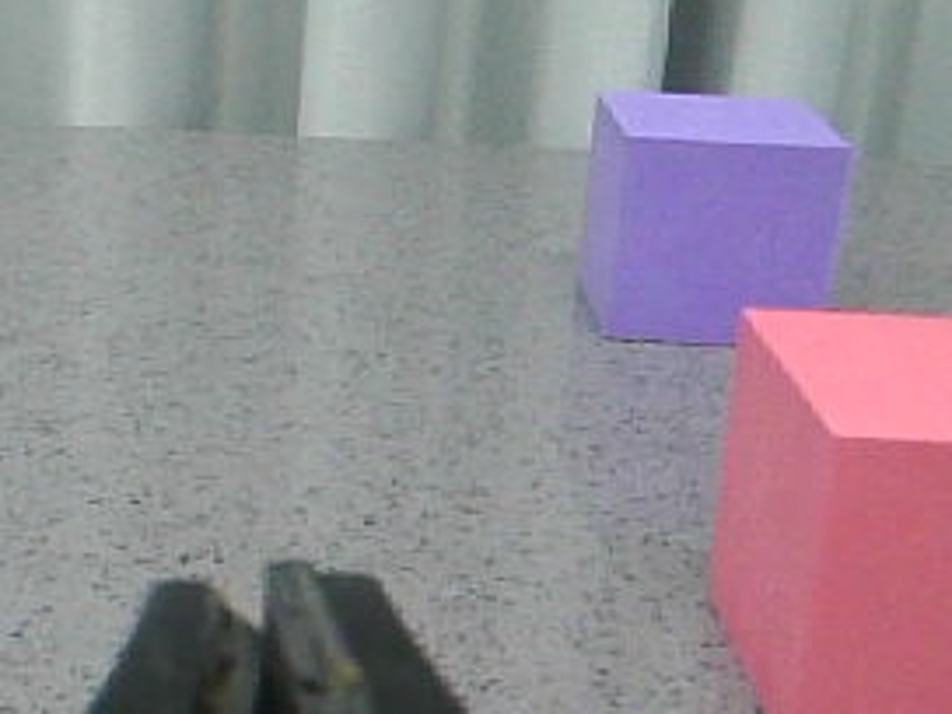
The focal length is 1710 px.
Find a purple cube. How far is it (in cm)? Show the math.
Position in the image: (715, 194)
Opposite edges: (587, 212), (843, 226)
Size in the image = √((843 − 587)² + (226 − 212)²) = 256 px
Physical size ≈ 7.0 cm
Distance from the camera = focal length × physical size / size in the image = 1710 × 7.0 / 256 = 46.8 cm
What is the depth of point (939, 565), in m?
0.283
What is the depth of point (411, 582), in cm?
34.8
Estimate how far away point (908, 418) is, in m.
0.284
